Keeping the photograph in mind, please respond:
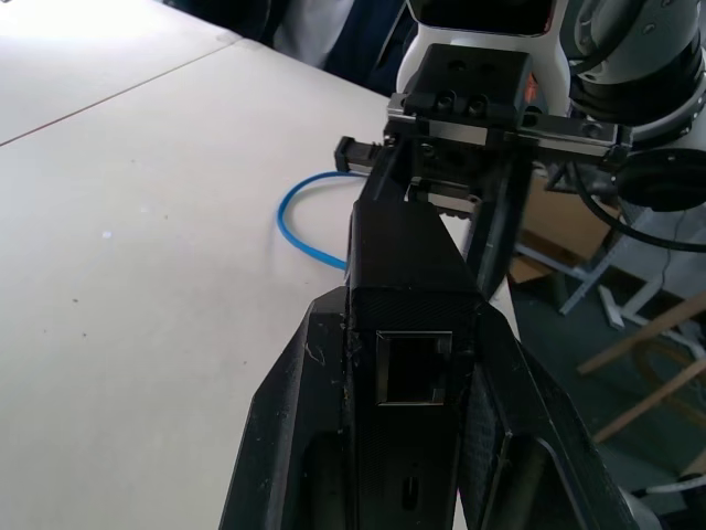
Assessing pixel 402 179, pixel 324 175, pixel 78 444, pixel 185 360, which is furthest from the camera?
pixel 324 175

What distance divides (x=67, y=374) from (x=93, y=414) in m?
0.024

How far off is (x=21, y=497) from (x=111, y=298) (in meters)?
0.101

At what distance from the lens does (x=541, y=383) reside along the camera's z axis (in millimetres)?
67

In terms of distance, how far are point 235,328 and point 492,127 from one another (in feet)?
0.575

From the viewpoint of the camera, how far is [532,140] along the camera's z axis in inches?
5.32

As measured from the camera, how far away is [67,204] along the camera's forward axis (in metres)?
0.273

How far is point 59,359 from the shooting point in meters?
0.201

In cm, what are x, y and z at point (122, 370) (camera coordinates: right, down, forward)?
(-11.0, 5.0, 20.7)

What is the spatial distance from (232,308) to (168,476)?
99 millimetres

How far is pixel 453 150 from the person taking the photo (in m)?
0.144

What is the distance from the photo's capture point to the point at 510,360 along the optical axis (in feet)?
0.229

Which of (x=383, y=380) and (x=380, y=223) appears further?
(x=380, y=223)

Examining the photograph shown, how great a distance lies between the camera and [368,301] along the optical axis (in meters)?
0.070

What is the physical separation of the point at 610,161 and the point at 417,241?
8.3 centimetres

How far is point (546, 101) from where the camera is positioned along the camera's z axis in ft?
0.539

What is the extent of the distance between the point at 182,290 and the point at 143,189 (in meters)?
0.101

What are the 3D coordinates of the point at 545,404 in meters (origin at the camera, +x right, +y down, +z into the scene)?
(0.028, 0.020, 0.064)

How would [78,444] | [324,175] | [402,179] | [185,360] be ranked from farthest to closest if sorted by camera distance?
[324,175], [185,360], [78,444], [402,179]

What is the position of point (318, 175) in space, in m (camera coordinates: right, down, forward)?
(-0.032, -0.085, 0.406)

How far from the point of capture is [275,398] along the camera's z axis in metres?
0.065

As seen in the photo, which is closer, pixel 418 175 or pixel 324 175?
pixel 418 175
